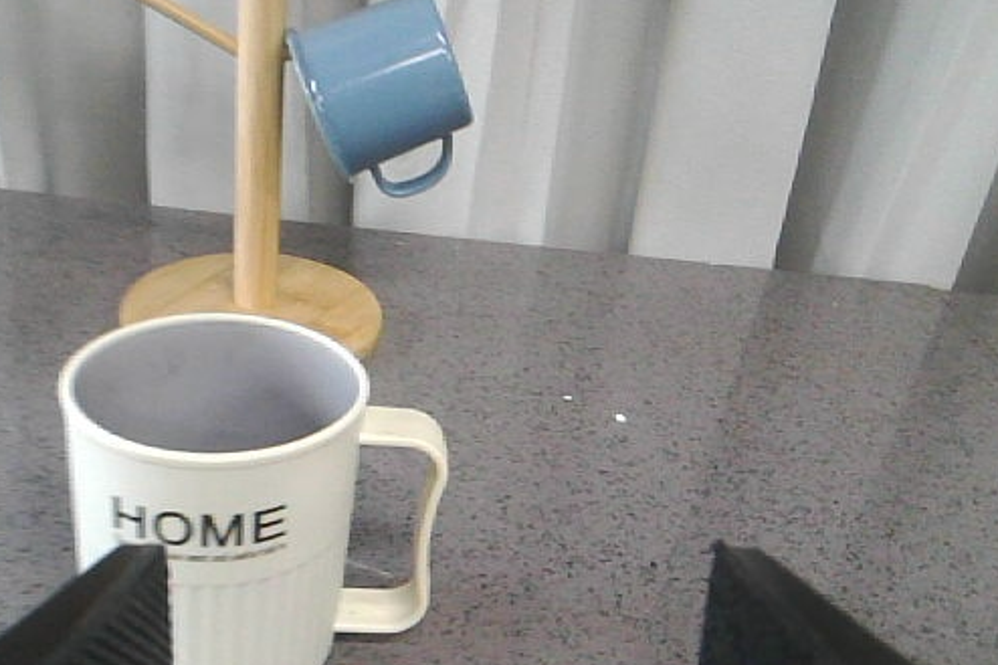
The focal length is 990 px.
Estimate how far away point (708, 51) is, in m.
0.591
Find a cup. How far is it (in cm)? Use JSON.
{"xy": [215, 425], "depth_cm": 32.8}
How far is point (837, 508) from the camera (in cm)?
42.9
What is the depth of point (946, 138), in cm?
61.3
